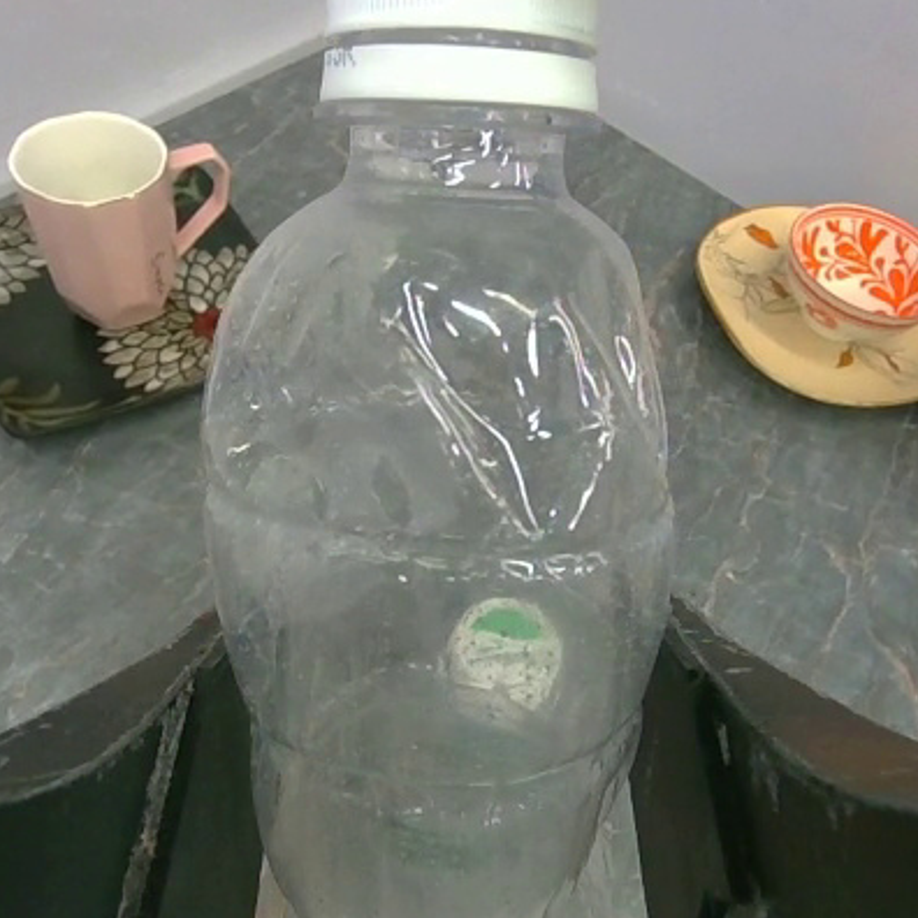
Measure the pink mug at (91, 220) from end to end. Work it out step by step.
Real span ≈ 10.6 cm
Opposite edges: (53, 282), (150, 129)
Apparent span = √((150 − 53)² + (282 − 129)²) = 181 px
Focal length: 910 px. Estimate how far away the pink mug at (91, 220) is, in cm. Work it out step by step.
Distance = focal length × real span / apparent span = 910 × 10.6 / 181 = 53.3 cm
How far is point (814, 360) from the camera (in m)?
0.639
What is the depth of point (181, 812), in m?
0.088
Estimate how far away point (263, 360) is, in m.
0.094
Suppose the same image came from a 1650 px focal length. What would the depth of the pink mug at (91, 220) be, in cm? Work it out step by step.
Distance = focal length × real span / apparent span = 1650 × 10.6 / 181 = 96.6 cm
